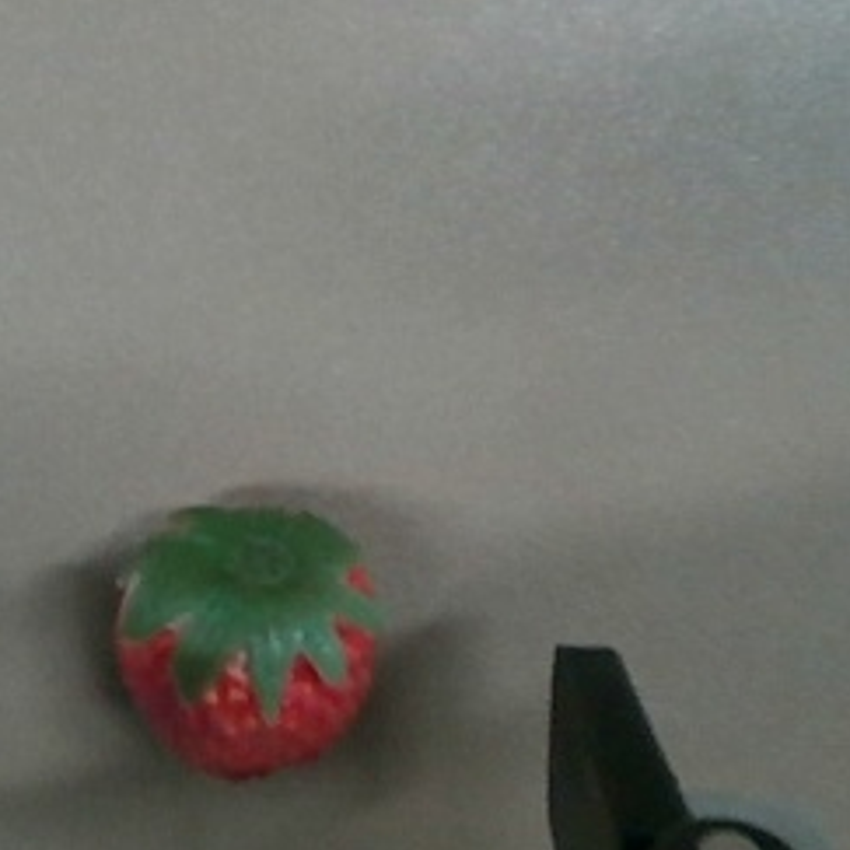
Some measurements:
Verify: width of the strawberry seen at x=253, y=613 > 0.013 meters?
yes
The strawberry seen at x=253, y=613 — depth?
15 centimeters
